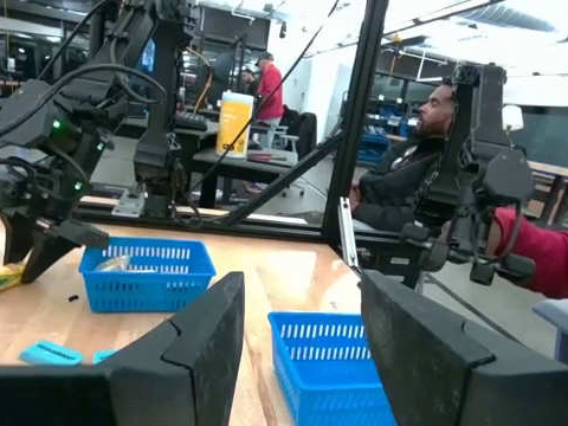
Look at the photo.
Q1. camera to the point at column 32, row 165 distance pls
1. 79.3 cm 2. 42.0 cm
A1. 2

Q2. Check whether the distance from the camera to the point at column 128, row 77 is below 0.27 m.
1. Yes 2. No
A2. 2

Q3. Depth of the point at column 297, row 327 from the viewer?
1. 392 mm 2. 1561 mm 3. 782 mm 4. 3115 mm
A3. 1

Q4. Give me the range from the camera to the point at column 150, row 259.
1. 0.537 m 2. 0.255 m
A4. 1

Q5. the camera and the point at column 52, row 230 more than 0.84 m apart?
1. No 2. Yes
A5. 1

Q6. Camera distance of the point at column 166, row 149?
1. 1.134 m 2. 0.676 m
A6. 2

